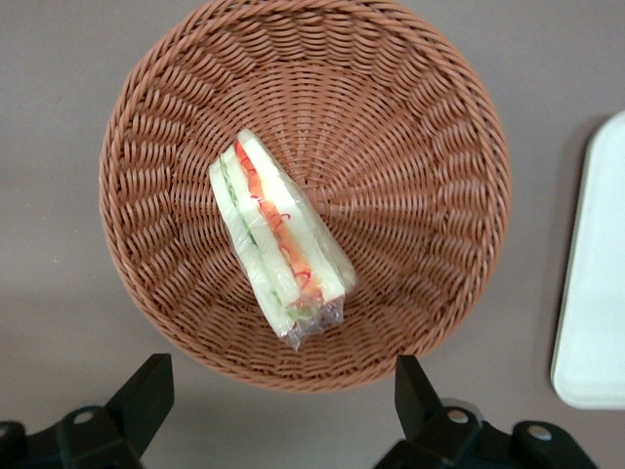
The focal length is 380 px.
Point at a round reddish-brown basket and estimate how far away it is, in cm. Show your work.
Position in the image: (420, 147)
Opposite edges: (100, 195), (509, 195)
Span in pixels = 509 - 100 = 409 px
Actual span ≈ 28.9 cm
Depth = focal length × actual span / span in pixels = 380 × 28.9 / 409 = 26.9 cm
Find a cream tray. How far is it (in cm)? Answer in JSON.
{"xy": [591, 294], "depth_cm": 33.9}
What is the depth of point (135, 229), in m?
0.287
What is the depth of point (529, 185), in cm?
31.9
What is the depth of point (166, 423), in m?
0.375
